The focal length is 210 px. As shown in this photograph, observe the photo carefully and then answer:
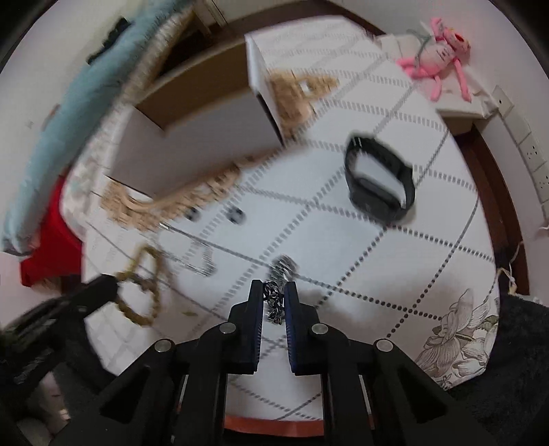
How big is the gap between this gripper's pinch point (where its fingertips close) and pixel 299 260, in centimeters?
3.8

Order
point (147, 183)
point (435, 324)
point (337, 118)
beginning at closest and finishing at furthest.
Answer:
point (435, 324), point (337, 118), point (147, 183)

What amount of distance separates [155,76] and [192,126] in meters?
0.867

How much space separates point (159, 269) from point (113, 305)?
12.0 centimetres

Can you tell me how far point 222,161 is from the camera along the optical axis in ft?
0.632

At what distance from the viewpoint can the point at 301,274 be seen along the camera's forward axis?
0.511ft

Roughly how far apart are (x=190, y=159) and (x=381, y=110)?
0.190 meters

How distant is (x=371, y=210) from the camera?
0.449 feet

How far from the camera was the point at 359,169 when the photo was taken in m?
0.158

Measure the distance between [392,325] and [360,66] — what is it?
274mm

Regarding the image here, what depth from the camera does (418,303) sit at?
12.3 cm

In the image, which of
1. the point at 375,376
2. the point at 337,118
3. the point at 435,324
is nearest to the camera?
the point at 375,376

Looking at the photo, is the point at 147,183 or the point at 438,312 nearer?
the point at 438,312

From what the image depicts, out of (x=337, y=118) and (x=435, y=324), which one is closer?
(x=435, y=324)

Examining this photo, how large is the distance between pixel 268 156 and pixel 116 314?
278 millimetres

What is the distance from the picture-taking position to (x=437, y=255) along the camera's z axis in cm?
12.5

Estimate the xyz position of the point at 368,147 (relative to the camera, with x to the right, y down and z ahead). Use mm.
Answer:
(77, -69, 150)

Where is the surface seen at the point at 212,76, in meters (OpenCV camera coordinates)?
(-0.071, -0.185, 0.193)

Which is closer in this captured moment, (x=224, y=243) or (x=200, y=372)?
(x=200, y=372)

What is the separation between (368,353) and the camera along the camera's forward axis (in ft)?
0.209

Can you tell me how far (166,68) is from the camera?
0.963m

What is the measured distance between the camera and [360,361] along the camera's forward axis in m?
0.061

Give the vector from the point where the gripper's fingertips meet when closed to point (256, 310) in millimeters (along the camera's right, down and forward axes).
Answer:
(-8, -2, -40)

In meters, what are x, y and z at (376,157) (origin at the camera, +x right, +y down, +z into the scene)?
(0.084, -0.061, 0.151)

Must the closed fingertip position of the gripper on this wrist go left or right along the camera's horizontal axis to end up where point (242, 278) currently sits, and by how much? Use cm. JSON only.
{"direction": "left", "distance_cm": 2.6}

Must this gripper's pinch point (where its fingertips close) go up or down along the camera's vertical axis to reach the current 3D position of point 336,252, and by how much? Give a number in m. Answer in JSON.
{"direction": "up", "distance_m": 0.022}

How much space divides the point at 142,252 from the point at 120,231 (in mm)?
70
